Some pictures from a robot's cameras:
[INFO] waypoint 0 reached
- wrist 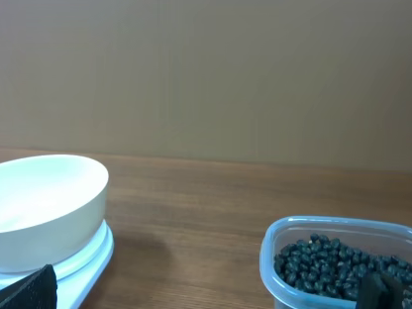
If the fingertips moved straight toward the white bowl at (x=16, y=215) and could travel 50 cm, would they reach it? yep
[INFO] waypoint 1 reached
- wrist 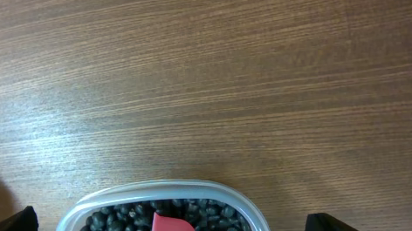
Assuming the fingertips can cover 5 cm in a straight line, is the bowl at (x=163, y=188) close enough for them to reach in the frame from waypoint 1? nope
